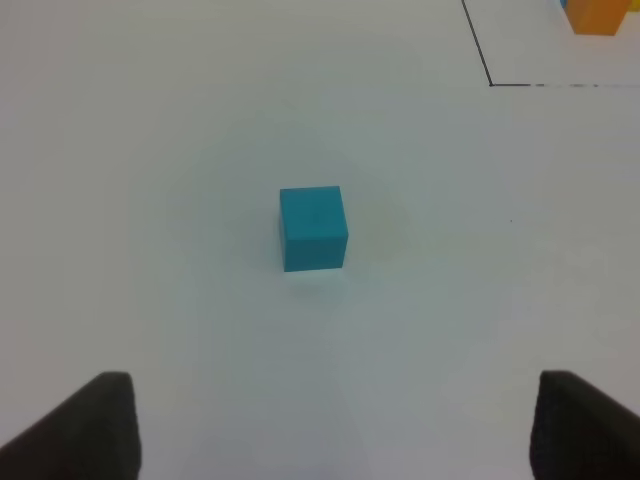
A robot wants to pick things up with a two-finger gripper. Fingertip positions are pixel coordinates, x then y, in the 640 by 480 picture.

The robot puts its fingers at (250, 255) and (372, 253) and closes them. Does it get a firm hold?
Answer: Yes

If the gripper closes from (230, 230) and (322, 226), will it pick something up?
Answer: No

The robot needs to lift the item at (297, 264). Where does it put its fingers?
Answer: [[264, 241], [355, 234]]

